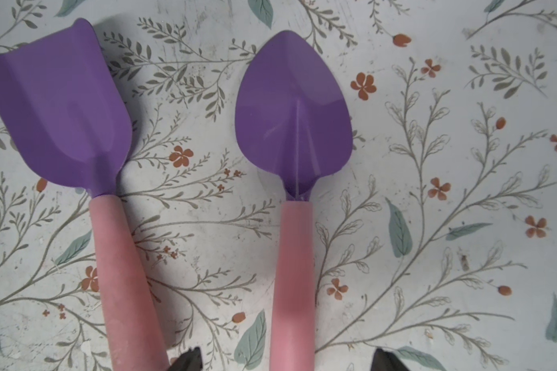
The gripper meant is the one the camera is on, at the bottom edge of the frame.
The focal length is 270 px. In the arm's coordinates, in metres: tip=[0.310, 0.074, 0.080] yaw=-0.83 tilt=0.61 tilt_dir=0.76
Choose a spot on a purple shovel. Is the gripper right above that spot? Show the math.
Purple shovel: pixel (47, 82)
Where the gripper would land: (292, 330)
Offset right in the image: about -0.153 m
Offset up in the image: about 0.133 m
Image right, in the arm's axes = (cos(yaw), sin(yaw)) = (cos(-0.83), sin(-0.83)) = (0.675, -0.738)
Image up, in the arm's axes = (-sin(yaw), cos(yaw)) = (0.738, 0.675)
Move = offset right * image right + offset up * image up = -0.153 * (0.675, -0.738) + 0.133 * (0.738, 0.675) = (-0.005, 0.203) m
New position = tip + move = (0.310, 0.074) + (-0.005, 0.203) = (0.305, 0.277) m
Distance to move = sqrt((-0.005)^2 + 0.203^2) = 0.203 m
Lined up (within 0.02 m)? 0.203 >= 0.02, so no
